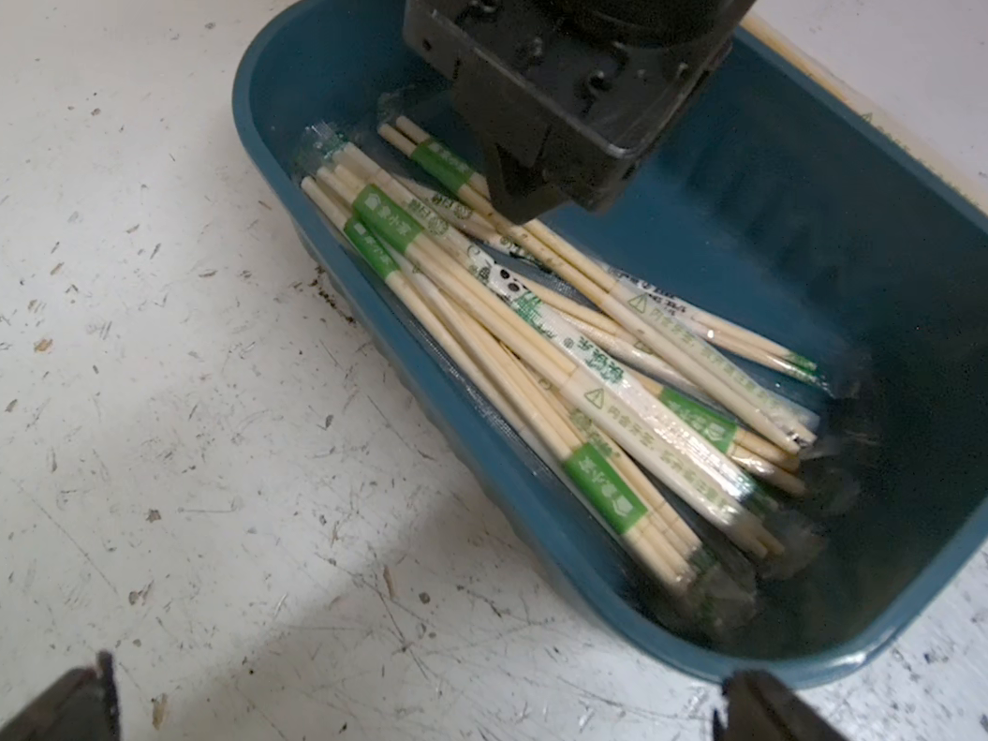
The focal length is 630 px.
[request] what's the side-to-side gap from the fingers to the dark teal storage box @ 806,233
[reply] right 0.144 m
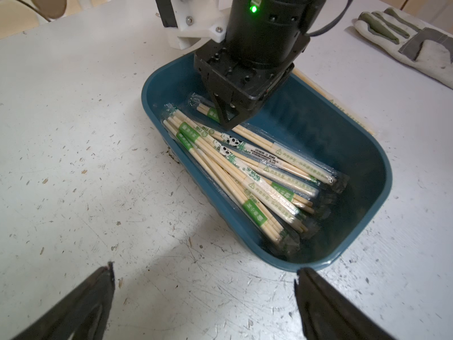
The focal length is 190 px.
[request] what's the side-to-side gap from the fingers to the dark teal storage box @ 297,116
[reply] right 0.120 m
